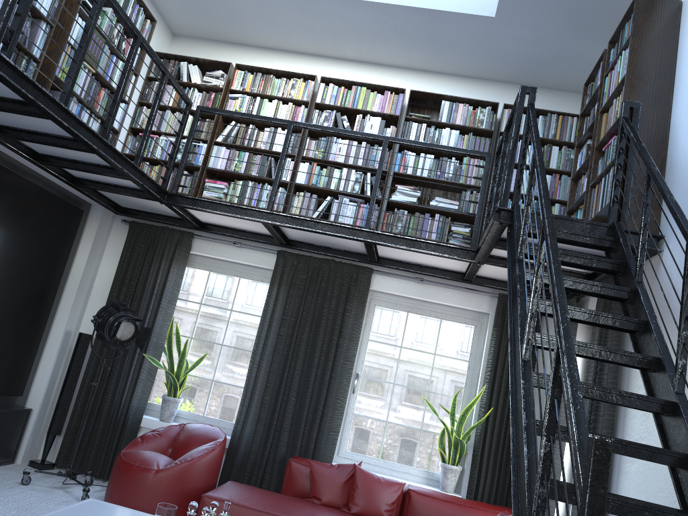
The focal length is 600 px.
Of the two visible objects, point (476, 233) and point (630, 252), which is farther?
point (476, 233)

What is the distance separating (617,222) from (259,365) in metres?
3.34

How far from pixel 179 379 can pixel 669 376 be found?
435cm

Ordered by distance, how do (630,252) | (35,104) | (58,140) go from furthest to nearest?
(58,140), (35,104), (630,252)

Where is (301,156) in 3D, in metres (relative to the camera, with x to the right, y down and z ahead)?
(-0.41, -0.75, 5.72)

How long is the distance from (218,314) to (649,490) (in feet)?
13.2

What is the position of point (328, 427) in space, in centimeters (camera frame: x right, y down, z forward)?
(-14, 170, 522)

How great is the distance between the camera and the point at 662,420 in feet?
7.59

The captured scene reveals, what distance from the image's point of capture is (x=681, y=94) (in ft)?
11.7

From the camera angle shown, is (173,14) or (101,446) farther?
(173,14)

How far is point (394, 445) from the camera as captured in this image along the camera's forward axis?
5.38m

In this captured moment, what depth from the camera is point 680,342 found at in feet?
7.41

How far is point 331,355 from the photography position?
536cm

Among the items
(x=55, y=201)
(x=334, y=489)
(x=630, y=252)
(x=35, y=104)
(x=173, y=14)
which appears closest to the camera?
(x=630, y=252)

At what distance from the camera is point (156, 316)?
5.68 metres

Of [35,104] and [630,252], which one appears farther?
[35,104]

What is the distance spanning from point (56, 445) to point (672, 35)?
603cm

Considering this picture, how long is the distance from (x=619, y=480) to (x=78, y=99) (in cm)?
463

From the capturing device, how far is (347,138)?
5784 mm

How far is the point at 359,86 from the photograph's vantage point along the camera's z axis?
594 centimetres

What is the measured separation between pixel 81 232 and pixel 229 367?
1926 millimetres

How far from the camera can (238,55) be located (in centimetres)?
641

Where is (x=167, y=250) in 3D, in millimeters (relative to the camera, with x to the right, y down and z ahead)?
(-1727, 165, 5829)
